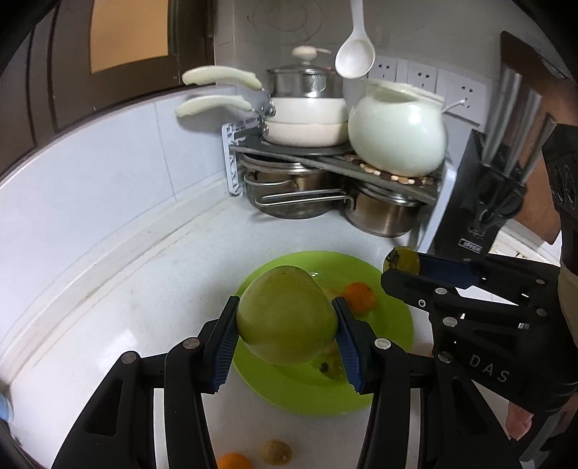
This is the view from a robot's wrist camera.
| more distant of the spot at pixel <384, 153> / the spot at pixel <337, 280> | The spot at pixel <337, 280>. |
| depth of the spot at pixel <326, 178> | 37.0 centimeters. |
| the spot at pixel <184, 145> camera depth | 35.0 centimeters. |
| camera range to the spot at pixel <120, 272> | 30.7 centimeters. |
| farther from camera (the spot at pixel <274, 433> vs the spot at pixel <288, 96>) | The spot at pixel <288, 96>. |
